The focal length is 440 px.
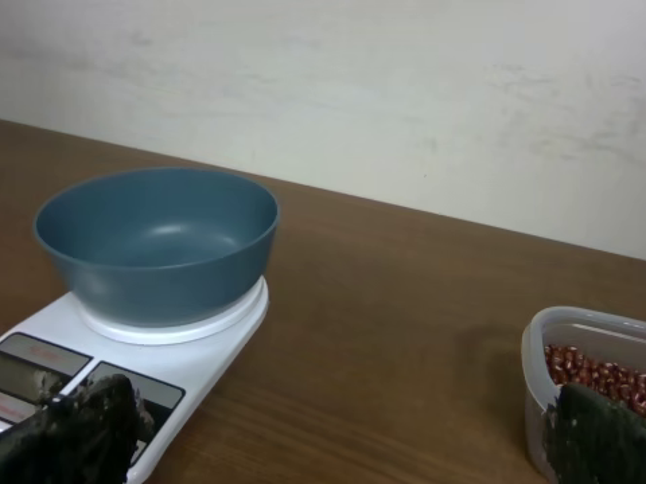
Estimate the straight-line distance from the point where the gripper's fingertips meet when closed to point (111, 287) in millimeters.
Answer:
222

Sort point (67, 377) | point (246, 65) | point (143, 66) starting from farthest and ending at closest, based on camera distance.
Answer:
1. point (143, 66)
2. point (246, 65)
3. point (67, 377)

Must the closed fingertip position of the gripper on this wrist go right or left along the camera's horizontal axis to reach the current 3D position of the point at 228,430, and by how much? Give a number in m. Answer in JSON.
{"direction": "left", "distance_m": 0.067}

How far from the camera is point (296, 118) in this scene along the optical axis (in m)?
0.634

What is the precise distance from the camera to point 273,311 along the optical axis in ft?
1.321

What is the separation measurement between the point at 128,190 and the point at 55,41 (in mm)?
508

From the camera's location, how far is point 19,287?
0.406 meters

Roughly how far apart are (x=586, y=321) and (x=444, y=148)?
33.4cm

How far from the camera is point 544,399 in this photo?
0.785ft

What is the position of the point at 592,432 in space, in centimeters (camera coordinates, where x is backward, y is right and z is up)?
(-7.8, 5.0, -3.5)

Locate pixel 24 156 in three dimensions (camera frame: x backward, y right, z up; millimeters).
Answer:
(-683, -450, 130)

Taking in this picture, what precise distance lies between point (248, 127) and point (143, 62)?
0.193m

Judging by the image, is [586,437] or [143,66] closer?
[586,437]

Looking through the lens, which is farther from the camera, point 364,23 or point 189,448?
point 364,23

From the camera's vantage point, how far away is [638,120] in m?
0.484

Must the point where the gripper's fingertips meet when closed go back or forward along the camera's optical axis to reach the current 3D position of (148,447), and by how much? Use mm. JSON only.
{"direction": "forward", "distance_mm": 162}

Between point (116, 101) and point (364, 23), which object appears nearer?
point (364, 23)

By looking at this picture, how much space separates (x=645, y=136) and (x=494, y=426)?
16.09 inches

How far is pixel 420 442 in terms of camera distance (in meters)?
0.289

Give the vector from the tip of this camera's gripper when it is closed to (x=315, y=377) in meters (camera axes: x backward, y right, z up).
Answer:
(-0.239, -0.011, -0.068)

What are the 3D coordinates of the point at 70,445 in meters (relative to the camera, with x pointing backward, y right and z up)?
(-0.076, -0.043, -0.035)

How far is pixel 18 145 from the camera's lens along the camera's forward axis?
2.367ft

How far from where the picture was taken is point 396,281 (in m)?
0.461

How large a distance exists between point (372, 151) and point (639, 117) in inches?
12.90

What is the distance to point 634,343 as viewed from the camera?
0.295 m

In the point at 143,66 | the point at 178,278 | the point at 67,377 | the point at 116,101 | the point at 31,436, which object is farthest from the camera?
the point at 116,101
